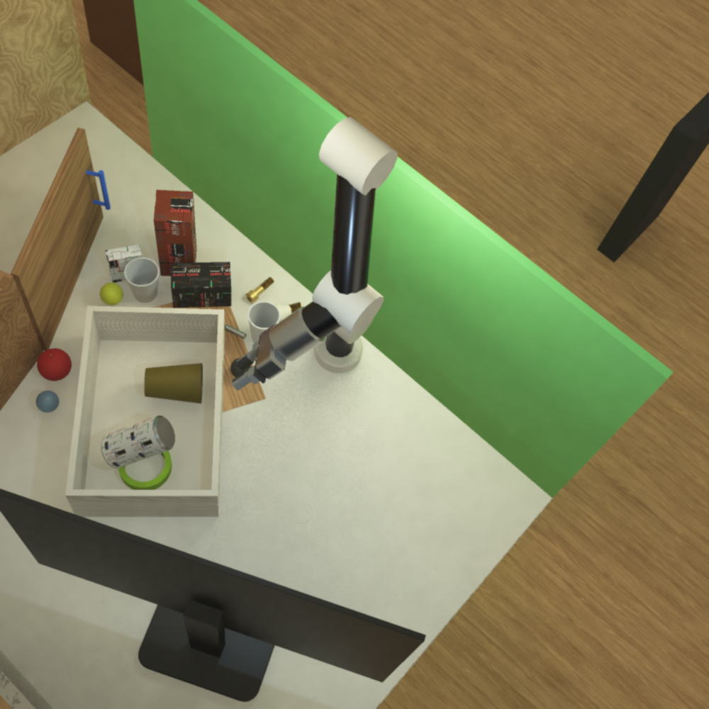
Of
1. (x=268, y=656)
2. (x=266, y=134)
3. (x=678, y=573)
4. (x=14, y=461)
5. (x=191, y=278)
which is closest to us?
(x=268, y=656)

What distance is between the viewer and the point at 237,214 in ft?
7.824

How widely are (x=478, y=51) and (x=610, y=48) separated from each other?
50.4cm

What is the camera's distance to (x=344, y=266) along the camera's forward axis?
1.331 metres

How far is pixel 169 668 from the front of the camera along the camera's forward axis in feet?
5.091

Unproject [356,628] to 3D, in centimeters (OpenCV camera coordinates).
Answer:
(0.3, 36.0, 118.4)

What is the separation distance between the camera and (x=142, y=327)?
70.49 inches

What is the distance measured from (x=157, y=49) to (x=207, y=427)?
94.2 cm

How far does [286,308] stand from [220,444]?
1.075ft

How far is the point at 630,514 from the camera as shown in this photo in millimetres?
2447

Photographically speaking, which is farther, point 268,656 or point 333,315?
point 268,656

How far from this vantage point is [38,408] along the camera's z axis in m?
1.730

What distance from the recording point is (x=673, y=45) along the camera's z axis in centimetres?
333.2

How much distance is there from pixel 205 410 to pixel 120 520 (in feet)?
0.875

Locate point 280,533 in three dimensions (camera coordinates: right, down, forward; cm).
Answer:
(-13.9, 33.6, 169.5)

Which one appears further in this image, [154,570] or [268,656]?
[268,656]

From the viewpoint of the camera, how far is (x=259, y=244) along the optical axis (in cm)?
240.6
